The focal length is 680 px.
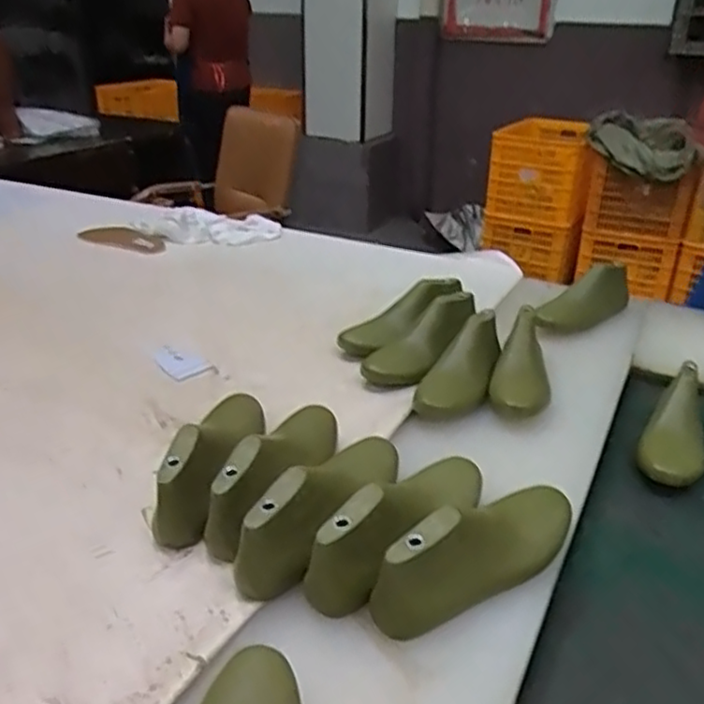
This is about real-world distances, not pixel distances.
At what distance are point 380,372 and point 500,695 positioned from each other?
478 mm

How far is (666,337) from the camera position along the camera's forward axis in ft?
3.65

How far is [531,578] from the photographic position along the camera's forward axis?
0.65 metres

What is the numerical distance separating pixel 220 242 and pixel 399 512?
97.3 cm

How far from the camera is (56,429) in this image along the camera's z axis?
856 millimetres

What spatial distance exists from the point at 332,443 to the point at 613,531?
0.33 m

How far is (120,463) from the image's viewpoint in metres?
0.81

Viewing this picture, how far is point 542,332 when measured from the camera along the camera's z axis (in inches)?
43.35

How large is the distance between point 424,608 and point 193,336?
0.95m

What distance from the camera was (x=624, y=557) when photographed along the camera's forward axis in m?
0.73

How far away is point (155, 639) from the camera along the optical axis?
0.58 m

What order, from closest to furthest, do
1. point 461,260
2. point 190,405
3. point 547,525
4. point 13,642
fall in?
point 13,642 → point 547,525 → point 190,405 → point 461,260

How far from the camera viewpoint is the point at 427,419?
88.7 centimetres

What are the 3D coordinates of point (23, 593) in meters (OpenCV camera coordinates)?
(-0.302, 0.222, 0.628)

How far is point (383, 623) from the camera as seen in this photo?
1.930 ft

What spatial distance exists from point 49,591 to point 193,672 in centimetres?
17.9

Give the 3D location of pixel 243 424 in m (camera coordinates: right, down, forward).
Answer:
(-0.132, 0.088, 0.832)

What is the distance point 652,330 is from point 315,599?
78.5 centimetres

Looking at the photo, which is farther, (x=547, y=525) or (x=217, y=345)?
(x=217, y=345)

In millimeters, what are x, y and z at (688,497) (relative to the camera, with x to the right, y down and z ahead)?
(413, 179, 839)

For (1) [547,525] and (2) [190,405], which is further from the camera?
(2) [190,405]

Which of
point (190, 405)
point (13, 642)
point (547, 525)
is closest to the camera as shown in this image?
point (13, 642)

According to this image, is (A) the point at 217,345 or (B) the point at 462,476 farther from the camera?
(A) the point at 217,345
